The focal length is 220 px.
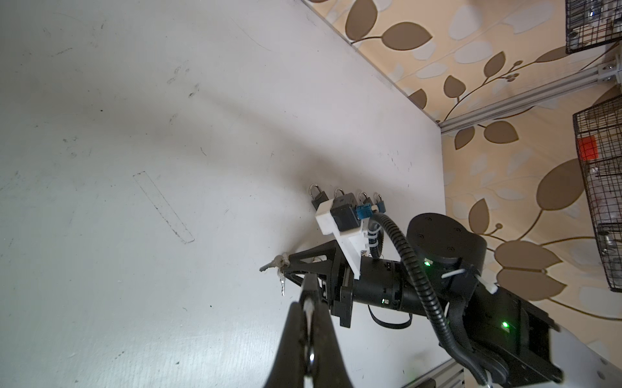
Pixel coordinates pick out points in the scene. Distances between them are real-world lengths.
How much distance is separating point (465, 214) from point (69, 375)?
3.079 feet

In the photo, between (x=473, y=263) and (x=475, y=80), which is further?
(x=475, y=80)

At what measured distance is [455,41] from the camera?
0.525m

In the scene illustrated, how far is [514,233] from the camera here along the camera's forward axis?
0.645 metres

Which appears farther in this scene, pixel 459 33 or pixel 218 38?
pixel 459 33

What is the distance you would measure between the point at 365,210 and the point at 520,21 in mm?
586

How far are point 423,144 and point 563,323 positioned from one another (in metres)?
0.551

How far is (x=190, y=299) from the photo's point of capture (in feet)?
0.821

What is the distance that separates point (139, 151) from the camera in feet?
0.780

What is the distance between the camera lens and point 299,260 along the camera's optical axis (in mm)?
318

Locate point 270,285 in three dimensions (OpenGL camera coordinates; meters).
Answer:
(-0.059, -0.125, -0.312)

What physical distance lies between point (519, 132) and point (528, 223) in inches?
10.66

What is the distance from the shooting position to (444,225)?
225 millimetres

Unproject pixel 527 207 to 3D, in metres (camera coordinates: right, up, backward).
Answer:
(0.636, -0.038, -0.634)

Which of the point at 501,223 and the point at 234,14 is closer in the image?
the point at 234,14

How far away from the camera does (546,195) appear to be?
0.608 m

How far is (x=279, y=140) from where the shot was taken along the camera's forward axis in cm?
35.5

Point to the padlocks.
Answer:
(319, 200)
